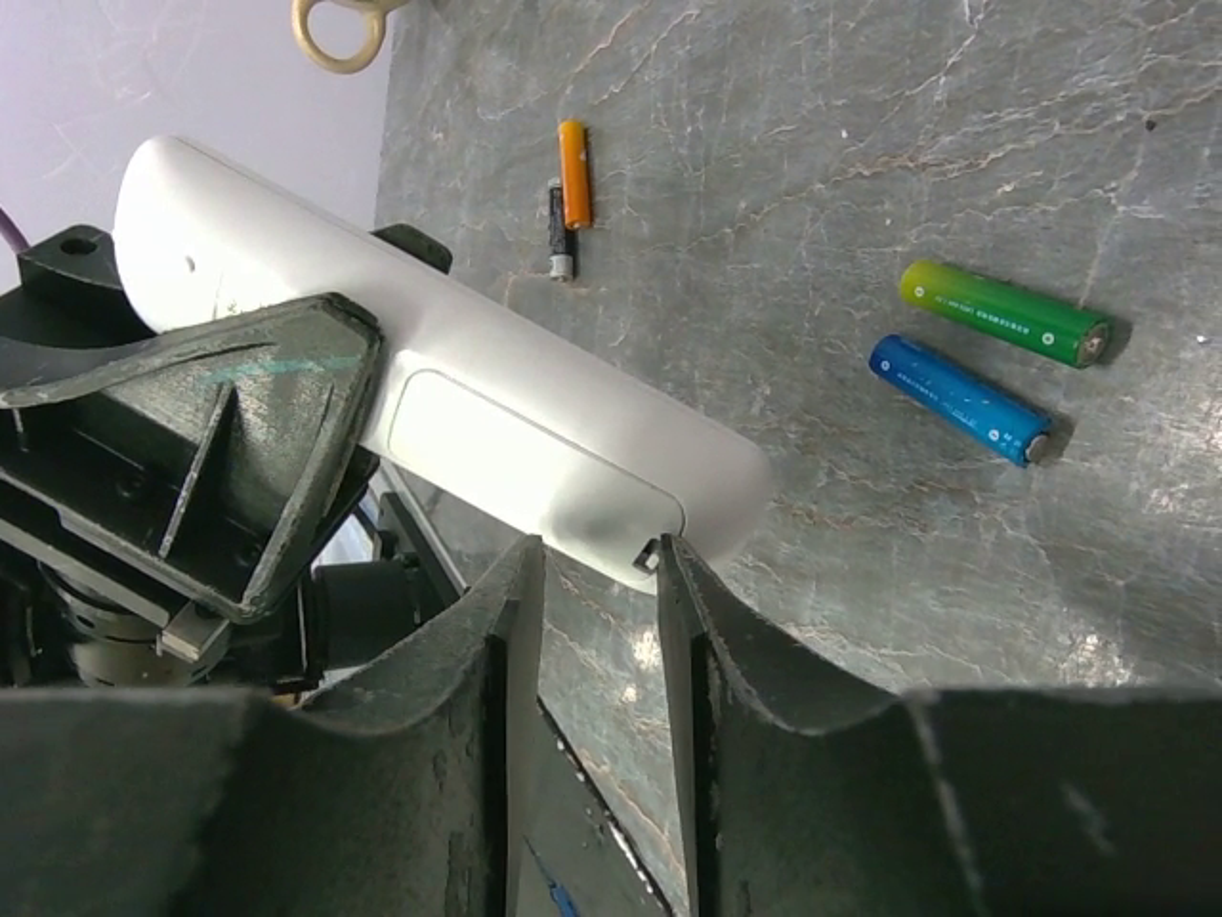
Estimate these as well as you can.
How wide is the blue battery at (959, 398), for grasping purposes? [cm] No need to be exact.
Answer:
1 centimeter.
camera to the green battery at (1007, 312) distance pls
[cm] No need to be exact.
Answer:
15 centimeters.
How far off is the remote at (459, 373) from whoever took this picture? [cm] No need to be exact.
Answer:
14 centimeters.
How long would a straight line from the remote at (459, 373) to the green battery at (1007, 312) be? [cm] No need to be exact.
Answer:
11 centimeters.
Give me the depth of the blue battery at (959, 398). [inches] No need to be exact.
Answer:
6 inches.
